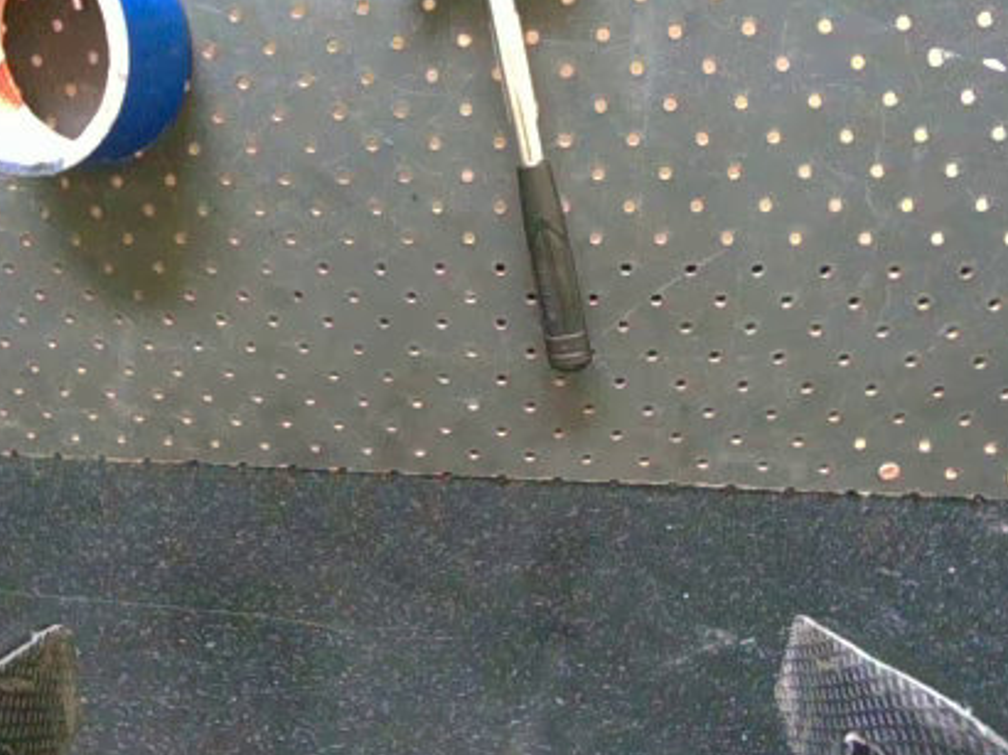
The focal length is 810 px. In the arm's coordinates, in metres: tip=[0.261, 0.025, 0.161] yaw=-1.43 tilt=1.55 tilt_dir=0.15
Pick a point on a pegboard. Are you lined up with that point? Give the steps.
Pegboard: pixel (878, 129)
Going straight down, the gripper lands: below the picture
Error right in the picture ≈ 0.156 m
Error up in the picture ≈ 0.226 m
Picture right, in the arm's axes = (cos(yaw), sin(yaw)) = (cos(-1.43), sin(-1.43)) = (0.140, -0.990)
Picture up, in the arm's axes = (-sin(yaw), cos(yaw)) = (0.990, 0.140)
Move = error right × picture right + error up × picture up = 0.156 × (0.140, -0.990) + 0.226 × (0.990, 0.140) = (0.246, -0.123) m
Goal = tip + move = (0.261, 0.025) + (0.246, -0.123) = (0.507, -0.098) m
Distance to move = √(0.246² + (-0.123)²) = 0.275 m
Lined up (within 0.02 m)? 0.275 ≥ 0.02, so no
